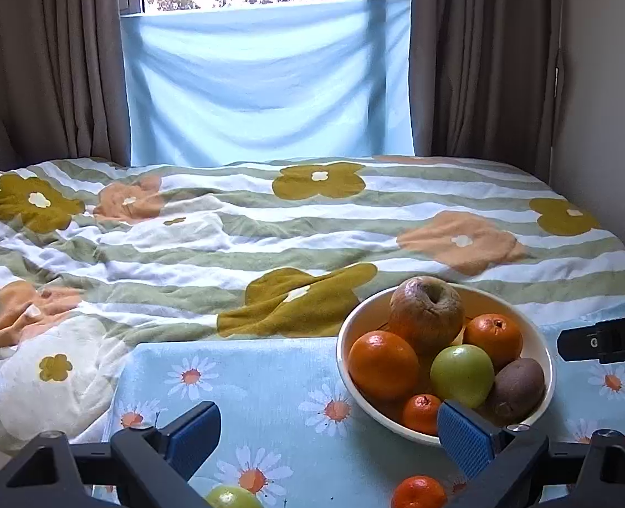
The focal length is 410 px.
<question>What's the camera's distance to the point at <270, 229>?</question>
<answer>~0.98 m</answer>
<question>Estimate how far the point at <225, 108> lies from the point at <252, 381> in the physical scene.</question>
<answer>~1.38 m</answer>
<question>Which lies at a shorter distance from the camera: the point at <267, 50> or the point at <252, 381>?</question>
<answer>the point at <252, 381></answer>
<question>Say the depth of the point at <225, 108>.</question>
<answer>~1.52 m</answer>
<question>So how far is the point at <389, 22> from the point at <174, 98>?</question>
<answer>~0.87 m</answer>
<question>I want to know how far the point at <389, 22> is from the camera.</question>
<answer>~1.37 m</answer>
